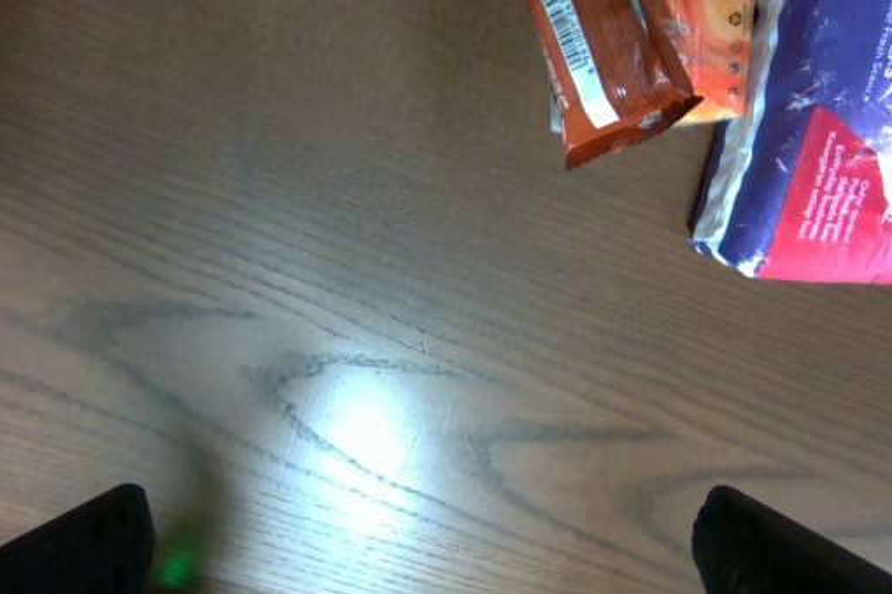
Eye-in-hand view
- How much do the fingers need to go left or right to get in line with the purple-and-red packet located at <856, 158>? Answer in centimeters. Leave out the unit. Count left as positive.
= -15.6
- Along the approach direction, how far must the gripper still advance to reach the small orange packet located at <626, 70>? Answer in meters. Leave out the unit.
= 0.146
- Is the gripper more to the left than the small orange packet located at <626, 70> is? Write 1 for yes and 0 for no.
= 1
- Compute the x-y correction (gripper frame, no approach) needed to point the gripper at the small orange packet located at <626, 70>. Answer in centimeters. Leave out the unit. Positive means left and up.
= (-7.3, 6.2)
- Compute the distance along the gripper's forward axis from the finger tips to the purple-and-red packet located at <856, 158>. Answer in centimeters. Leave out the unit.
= 13.5
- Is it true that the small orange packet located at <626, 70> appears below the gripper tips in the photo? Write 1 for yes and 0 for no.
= 0
